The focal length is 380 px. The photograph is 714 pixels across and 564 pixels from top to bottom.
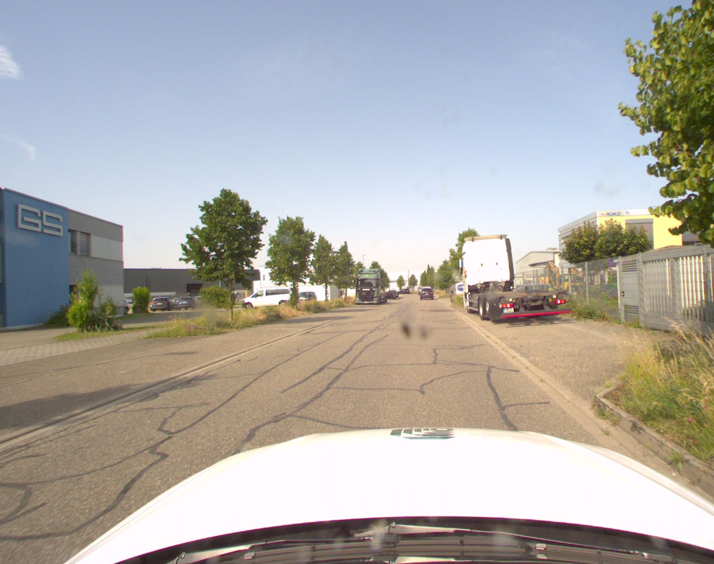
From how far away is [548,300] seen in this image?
12.0 m

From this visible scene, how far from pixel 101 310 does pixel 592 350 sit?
1731cm

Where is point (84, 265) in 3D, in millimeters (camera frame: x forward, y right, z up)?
(27731, -16997, 1036)

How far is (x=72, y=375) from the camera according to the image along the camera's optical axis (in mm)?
8393

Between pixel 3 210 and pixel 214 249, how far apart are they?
40.3 ft

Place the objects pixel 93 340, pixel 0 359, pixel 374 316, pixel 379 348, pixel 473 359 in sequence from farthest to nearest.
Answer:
pixel 374 316
pixel 93 340
pixel 0 359
pixel 379 348
pixel 473 359

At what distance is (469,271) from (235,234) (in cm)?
1097

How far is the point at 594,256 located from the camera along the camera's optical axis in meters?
16.6

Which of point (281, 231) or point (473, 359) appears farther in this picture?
point (281, 231)

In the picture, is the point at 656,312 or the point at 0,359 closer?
the point at 656,312

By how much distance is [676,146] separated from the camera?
314cm

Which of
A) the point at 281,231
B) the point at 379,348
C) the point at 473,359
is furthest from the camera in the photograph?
the point at 281,231

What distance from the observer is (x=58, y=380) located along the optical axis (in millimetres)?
7996

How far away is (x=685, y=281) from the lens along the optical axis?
26.1 ft

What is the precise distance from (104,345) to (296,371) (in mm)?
8040

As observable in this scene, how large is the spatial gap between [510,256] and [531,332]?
9.23m

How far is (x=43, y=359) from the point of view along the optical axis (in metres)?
10.5

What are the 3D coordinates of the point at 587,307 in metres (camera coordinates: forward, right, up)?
(12.46, 8.18, -0.89)

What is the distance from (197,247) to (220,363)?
815 centimetres

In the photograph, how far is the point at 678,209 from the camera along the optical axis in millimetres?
2817

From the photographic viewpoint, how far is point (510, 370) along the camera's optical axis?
6.44 m

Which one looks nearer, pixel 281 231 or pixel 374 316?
pixel 374 316

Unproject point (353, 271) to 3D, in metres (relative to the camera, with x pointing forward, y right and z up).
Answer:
(40.76, -0.05, 1.06)
